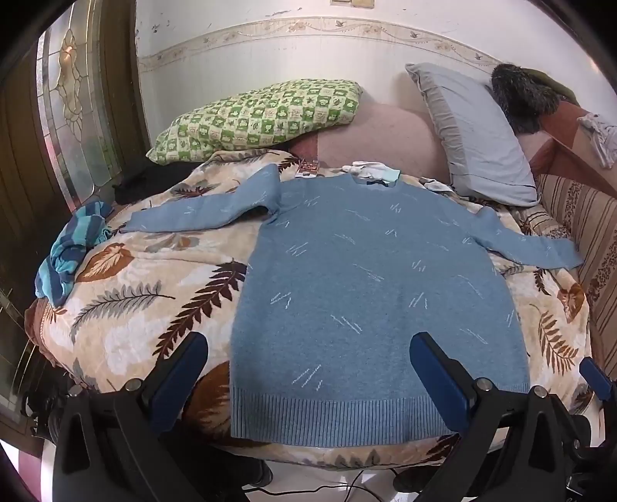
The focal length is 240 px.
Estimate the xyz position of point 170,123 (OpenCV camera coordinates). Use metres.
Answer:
(-0.729, -0.758, 0.936)

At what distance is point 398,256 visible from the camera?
0.406 m

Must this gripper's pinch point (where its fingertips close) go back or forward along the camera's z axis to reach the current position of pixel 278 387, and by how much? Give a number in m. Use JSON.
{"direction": "forward", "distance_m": 0.112}

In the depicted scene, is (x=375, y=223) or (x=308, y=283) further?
(x=375, y=223)

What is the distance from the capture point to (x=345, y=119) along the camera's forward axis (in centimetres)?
59.4

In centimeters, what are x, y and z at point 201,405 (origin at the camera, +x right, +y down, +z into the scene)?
(-12.5, 16.4, 22.5)

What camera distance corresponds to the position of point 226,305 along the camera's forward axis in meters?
0.324

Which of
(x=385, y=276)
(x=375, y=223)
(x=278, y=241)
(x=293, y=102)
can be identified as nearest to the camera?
(x=385, y=276)

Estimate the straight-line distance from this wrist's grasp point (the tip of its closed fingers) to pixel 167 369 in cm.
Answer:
7.8

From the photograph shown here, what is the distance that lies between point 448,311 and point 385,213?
0.272m

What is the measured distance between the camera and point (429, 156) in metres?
0.625

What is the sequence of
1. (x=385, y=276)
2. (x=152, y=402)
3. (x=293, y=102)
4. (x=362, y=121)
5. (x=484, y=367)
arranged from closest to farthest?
(x=152, y=402) → (x=484, y=367) → (x=385, y=276) → (x=293, y=102) → (x=362, y=121)

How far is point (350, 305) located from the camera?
12.70 inches

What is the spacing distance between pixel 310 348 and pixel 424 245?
0.316 meters

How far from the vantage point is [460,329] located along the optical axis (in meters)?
0.292

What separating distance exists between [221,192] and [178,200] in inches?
4.58

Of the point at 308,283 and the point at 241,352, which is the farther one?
the point at 308,283

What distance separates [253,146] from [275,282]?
19.38 inches

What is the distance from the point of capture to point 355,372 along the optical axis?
10.07 inches

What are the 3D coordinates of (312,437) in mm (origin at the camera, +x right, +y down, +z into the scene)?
(5, 187, 210)

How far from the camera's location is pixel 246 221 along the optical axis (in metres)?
0.473

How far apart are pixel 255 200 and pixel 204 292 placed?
0.198 metres

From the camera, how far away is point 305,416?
223 mm

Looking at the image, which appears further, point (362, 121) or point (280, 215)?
point (362, 121)

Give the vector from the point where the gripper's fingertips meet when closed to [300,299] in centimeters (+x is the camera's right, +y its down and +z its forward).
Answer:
(-1.0, 1.2, 20.2)

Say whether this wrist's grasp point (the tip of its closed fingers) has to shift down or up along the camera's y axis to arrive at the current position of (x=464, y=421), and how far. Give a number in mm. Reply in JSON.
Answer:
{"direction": "down", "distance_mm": 18}

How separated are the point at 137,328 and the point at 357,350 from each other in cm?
31.8
